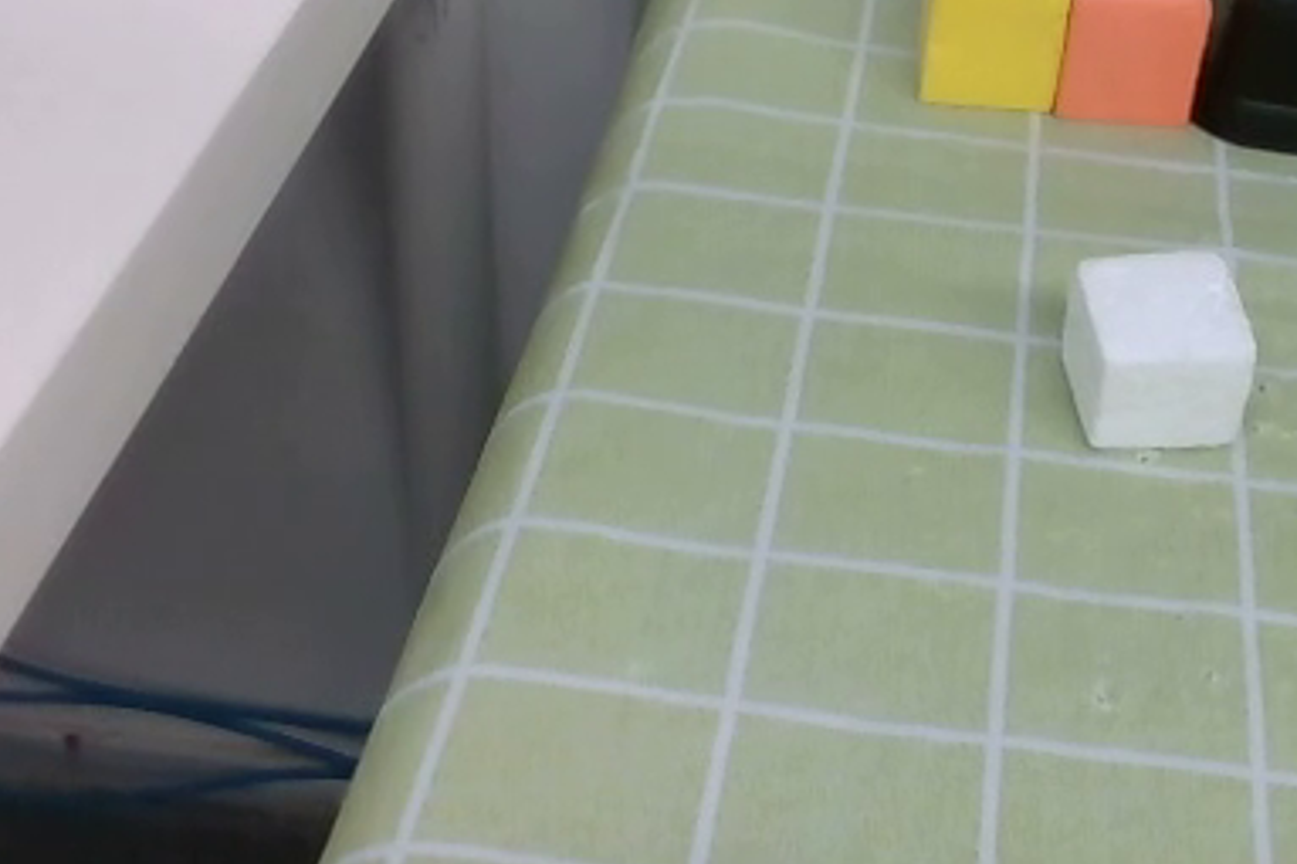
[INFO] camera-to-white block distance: 0.416m
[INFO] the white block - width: 0.041m
